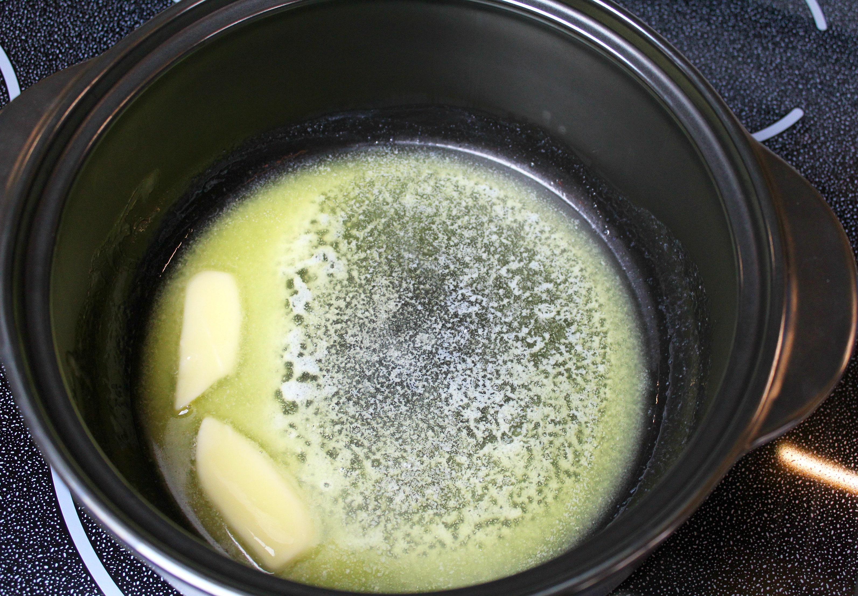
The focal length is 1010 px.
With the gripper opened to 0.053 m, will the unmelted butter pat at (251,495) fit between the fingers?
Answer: yes
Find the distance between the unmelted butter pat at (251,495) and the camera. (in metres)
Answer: About 0.306 m.
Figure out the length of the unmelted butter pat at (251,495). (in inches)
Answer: Around 1.9 in, longest side.
